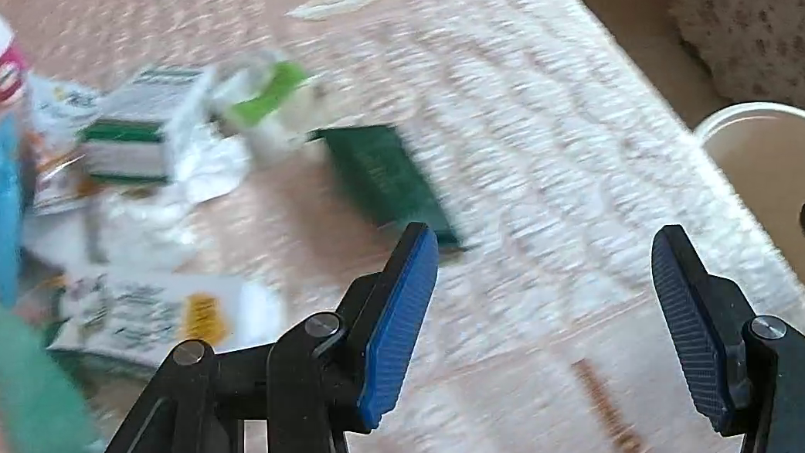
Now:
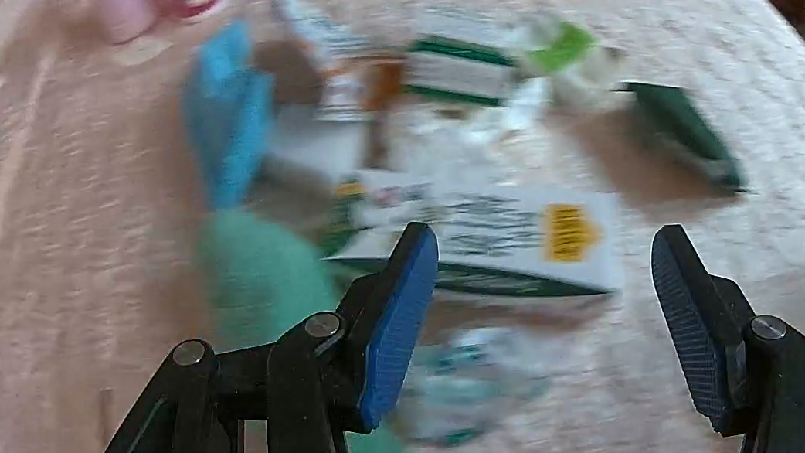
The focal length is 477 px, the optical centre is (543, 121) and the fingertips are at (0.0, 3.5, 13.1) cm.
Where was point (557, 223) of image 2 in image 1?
[195, 315]
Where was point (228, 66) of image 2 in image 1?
[0, 159]
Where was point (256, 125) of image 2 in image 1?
[11, 220]
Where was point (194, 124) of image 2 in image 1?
out of view
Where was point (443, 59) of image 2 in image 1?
[106, 145]
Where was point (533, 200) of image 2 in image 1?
[179, 289]
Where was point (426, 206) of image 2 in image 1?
[102, 298]
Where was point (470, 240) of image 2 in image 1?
[128, 333]
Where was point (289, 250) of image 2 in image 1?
[21, 342]
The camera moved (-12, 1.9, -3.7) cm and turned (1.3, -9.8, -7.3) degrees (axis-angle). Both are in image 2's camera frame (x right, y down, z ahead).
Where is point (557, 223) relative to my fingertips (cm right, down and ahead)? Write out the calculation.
Match in image 1: (195, 315)
Lens distortion: too large to triangulate
Estimated depth ≈ 18.8 cm
Right of the camera = (x - centre x) * depth / focal length = (557 - 543) * 18.8 / 477 = 0.6 cm
Down from the camera = (y - centre y) * depth / focal length = (223 - 121) * 18.8 / 477 = 4.0 cm
From the fingertips = (right, down, depth) - fingertips = (0.6, 4.0, 18.8) - (0.0, 3.5, 13.1) = (0.6, 0.5, 5.7) cm
Between the fingers? no
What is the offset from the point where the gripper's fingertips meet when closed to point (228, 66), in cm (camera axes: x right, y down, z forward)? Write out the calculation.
Match in image 1: (0, 159)
Lens distortion: too large to triangulate
Estimated depth ≈ 22.4 cm
Right of the camera ≈ -17.7 cm
Down from the camera ≈ -3.1 cm
From the fingertips = (right, down, depth) - fingertips = (-17.7, -3.1, 22.4) - (0.0, 3.5, 13.1) = (-17.7, -6.6, 9.3) cm
Between the fingers? no
